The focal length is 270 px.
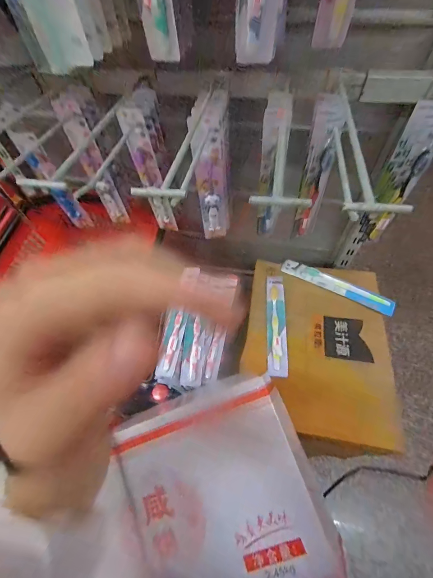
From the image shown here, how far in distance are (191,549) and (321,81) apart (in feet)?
2.140

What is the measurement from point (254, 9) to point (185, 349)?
17.84 inches

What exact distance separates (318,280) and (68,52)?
55.3 centimetres

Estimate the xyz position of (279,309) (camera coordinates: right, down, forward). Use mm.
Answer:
(132, 43, 571)

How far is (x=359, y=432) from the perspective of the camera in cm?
44.9

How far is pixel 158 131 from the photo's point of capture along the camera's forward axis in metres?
0.410

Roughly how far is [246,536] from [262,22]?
58.4cm

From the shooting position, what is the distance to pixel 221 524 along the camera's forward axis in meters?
0.372

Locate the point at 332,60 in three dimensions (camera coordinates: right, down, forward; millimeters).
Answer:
(149, -294, 352)

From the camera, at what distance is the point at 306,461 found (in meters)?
0.418

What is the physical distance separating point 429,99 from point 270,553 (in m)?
0.617

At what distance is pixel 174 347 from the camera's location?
19.40 inches

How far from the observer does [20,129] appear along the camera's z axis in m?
0.418

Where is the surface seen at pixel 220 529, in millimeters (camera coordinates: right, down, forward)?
(6, 325, 369)

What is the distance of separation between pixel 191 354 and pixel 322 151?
38.1 cm

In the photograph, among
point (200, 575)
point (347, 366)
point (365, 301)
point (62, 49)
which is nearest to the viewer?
point (62, 49)

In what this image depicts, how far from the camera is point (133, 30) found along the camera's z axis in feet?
1.117

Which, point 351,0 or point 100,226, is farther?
point 100,226

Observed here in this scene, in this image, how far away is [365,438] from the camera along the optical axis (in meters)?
0.442

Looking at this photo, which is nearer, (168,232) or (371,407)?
(371,407)

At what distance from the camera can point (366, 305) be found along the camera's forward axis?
55.7 cm

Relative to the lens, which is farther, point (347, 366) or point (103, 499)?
point (347, 366)

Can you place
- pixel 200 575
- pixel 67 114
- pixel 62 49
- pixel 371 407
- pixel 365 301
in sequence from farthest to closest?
pixel 365 301 > pixel 371 407 > pixel 67 114 > pixel 200 575 > pixel 62 49
